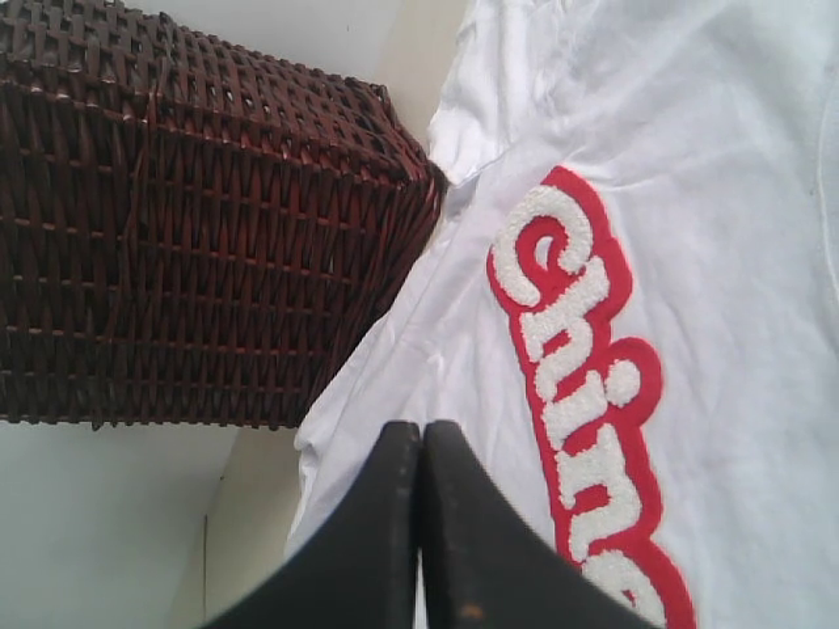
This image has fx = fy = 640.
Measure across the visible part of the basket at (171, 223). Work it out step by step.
True span ~ 32.1 cm
Opposite edges: (222, 41), (222, 425)
Span in pixels = 425 - 41 = 384 px
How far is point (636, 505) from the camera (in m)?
0.264
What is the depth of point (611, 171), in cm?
30.6
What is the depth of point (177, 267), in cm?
45.6
